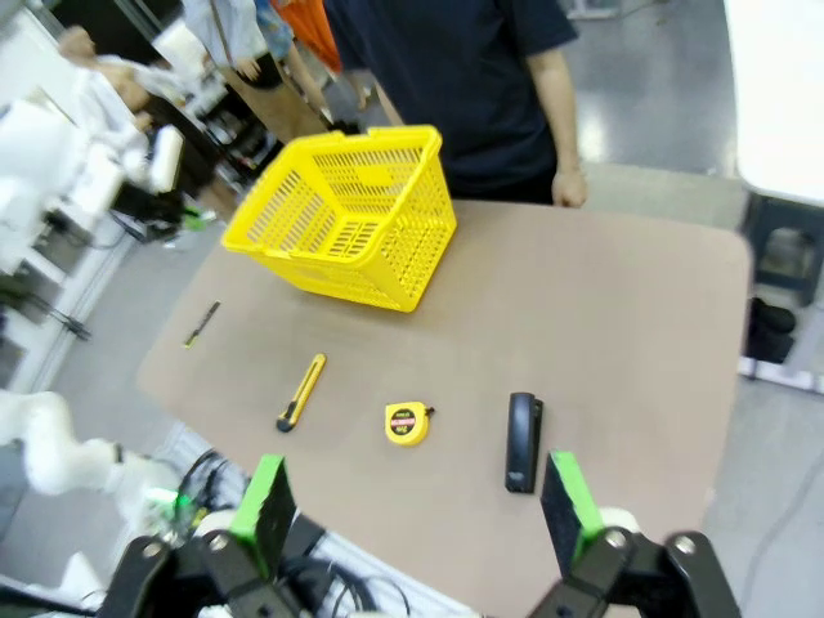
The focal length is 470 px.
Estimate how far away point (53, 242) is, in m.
2.905
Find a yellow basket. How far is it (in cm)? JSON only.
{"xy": [350, 215], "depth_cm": 92.9}
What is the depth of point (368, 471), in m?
0.634
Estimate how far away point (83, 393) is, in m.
2.758
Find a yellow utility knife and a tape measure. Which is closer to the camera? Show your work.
Yellow utility knife: pixel (287, 419), depth ≈ 73.3 cm
Tape measure: pixel (407, 419), depth ≈ 62.8 cm
Depths: 62.8 < 73.3
Closer: tape measure
